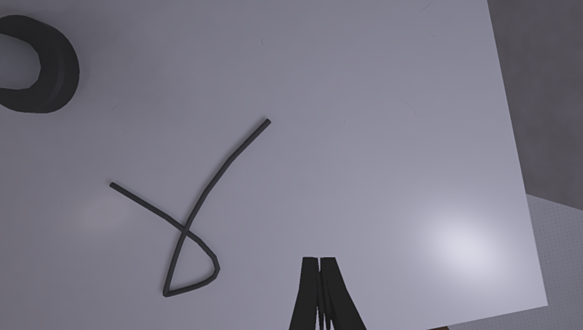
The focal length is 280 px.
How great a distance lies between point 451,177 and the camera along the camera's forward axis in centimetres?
26.4

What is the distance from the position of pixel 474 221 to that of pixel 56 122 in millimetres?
432

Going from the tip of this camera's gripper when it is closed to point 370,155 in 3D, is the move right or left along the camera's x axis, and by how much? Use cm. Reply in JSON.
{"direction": "right", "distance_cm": 6.4}

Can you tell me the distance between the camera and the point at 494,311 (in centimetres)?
27.8

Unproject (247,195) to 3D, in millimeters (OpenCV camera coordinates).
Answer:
(-44, 31, 281)

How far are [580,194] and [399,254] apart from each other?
1.267 ft

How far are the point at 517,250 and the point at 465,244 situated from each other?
4.9 centimetres

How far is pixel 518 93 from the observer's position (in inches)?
20.00

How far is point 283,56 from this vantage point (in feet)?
0.86

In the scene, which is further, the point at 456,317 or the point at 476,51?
the point at 456,317

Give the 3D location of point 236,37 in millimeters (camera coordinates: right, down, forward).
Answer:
(-53, -121, 263)

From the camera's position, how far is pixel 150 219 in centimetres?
29.2

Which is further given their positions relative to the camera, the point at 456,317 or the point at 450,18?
the point at 456,317

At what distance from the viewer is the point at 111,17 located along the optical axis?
26.9 cm

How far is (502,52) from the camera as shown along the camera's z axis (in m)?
0.52

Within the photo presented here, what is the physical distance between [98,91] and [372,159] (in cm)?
28.1

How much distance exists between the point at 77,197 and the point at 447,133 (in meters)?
0.38

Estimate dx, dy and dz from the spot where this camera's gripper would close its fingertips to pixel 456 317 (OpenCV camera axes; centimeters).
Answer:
(15.5, 10.7, 14.8)

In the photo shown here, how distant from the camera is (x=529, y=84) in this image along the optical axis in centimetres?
47.8

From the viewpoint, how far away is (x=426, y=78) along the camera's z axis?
255 mm

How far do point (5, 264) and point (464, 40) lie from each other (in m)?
0.53

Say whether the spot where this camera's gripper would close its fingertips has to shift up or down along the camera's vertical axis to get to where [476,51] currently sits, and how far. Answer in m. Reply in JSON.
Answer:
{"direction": "up", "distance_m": 0.151}

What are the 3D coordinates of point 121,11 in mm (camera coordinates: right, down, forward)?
(-165, -149, 268)

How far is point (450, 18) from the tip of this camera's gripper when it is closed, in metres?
0.25

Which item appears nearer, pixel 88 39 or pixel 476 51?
pixel 476 51
